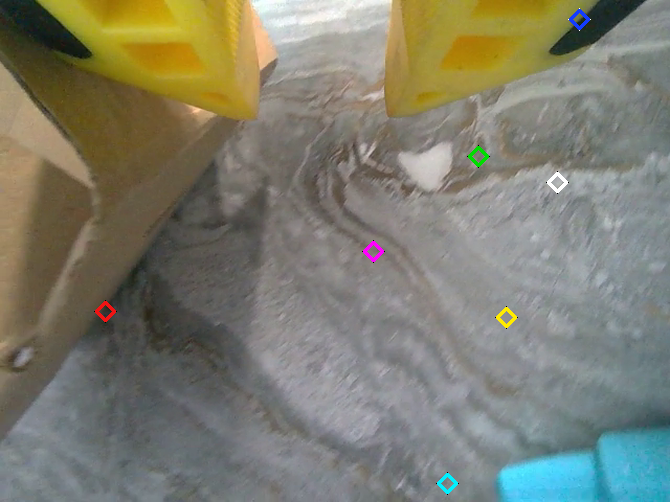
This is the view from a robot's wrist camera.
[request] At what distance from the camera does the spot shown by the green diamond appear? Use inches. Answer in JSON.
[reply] {"result_in": 6.0}
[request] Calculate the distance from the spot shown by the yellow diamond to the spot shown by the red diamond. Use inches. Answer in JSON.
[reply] {"result_in": 10.3}
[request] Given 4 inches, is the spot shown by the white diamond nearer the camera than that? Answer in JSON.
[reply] {"result": false}
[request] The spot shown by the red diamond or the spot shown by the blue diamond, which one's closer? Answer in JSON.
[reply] {"result": "spot shown by the blue diamond"}
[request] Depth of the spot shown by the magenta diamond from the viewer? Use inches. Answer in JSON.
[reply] {"result_in": 7.0}
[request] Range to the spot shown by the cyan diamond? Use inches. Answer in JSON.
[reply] {"result_in": 6.8}
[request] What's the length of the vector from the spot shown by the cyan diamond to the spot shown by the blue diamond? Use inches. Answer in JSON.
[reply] {"result_in": 7.0}
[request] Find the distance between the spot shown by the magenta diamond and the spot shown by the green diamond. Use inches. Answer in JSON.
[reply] {"result_in": 2.3}
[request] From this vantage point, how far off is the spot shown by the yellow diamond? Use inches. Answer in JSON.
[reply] {"result_in": 6.1}
